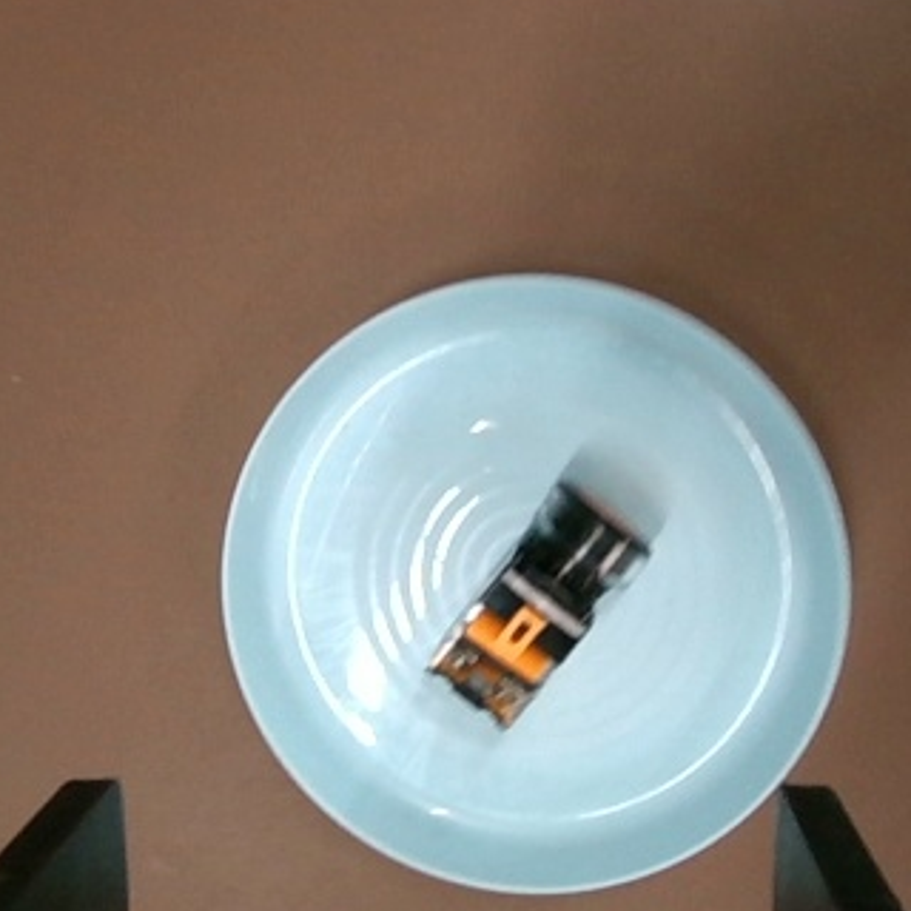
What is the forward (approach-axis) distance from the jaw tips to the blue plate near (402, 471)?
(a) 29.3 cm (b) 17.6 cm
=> (b) 17.6 cm
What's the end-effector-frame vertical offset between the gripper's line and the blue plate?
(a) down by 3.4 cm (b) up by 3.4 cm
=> (b) up by 3.4 cm
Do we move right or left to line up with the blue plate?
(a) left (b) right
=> (a) left
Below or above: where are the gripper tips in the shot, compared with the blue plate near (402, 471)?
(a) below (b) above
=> (a) below
